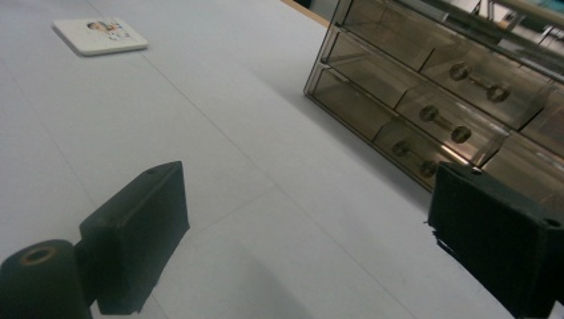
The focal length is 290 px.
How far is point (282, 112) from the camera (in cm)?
25.0
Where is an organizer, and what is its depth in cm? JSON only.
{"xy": [431, 77], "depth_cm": 19.8}
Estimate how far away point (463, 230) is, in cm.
8.1
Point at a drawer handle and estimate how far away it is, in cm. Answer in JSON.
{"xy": [430, 114], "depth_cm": 19.9}
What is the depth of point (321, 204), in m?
0.188
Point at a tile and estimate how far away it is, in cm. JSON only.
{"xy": [261, 267], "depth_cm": 14.6}
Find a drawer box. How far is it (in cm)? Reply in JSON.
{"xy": [451, 121], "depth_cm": 19.8}
